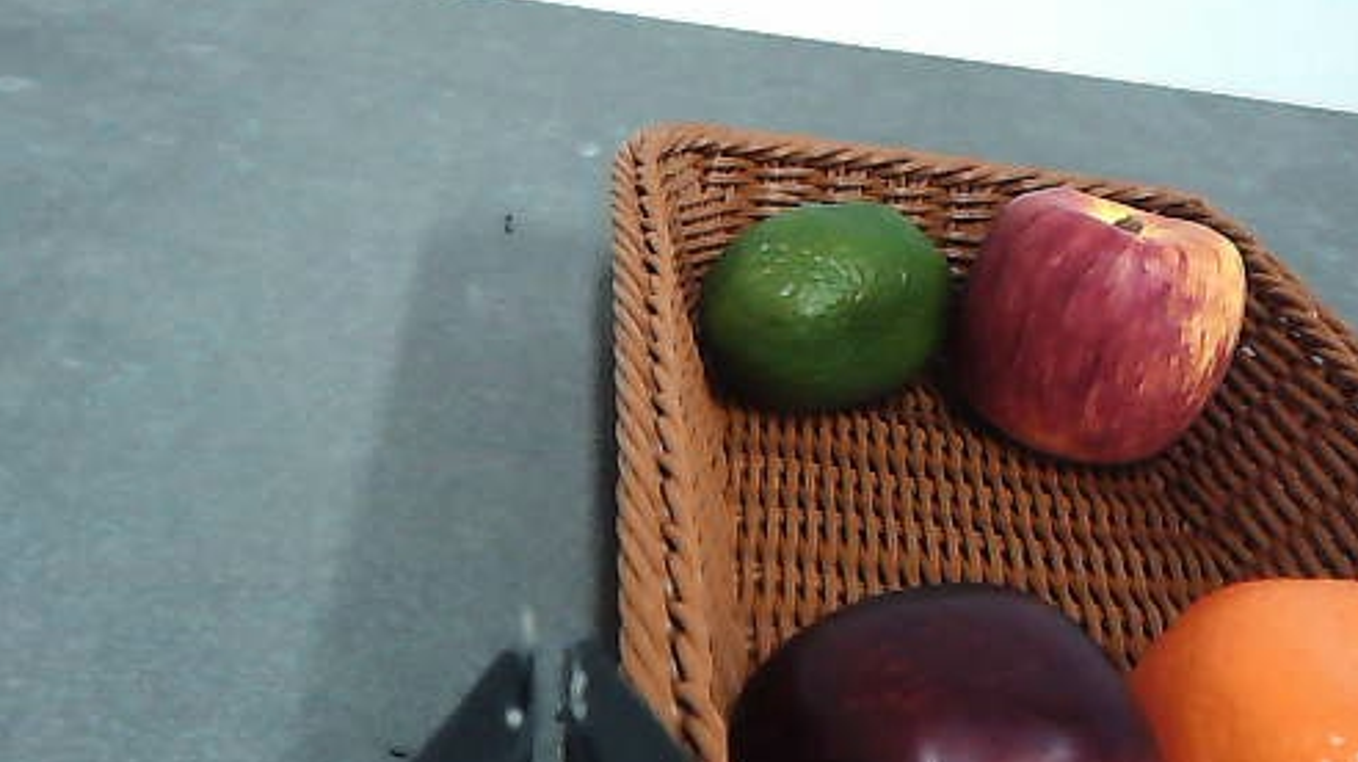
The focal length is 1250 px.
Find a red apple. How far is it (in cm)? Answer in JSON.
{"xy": [1099, 316], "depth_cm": 32.5}
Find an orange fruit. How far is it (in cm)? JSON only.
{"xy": [1273, 694], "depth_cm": 21.3}
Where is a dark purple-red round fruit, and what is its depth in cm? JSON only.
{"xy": [942, 749], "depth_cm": 19.3}
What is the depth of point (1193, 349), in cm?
32.7
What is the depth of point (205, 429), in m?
0.346
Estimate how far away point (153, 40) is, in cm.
59.1
